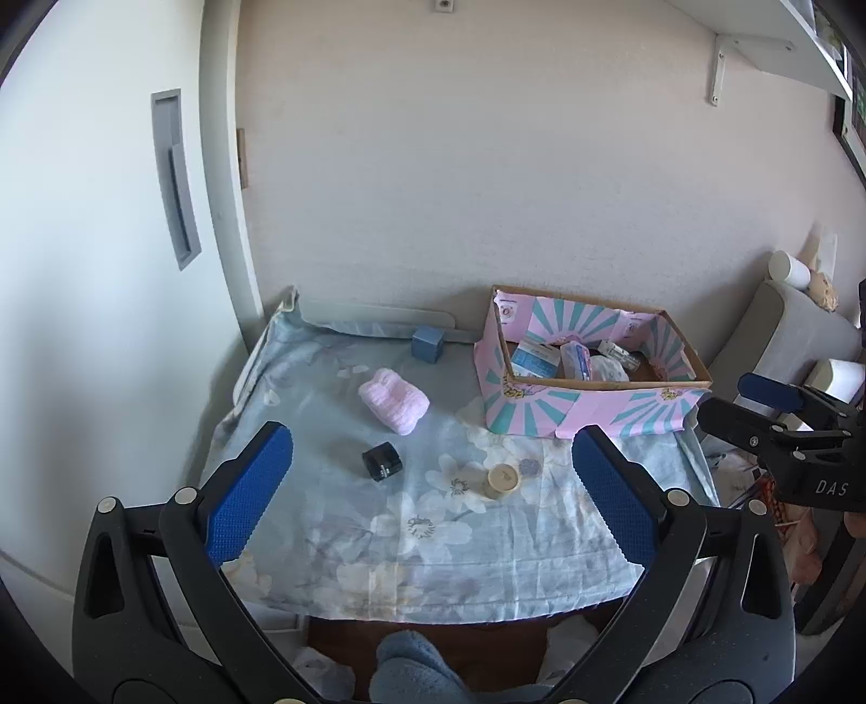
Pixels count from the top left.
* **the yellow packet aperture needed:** Can't see any yellow packet
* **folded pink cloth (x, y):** (394, 400)
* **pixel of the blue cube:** (428, 343)
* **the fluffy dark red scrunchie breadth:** Not in this picture
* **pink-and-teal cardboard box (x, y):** (590, 409)
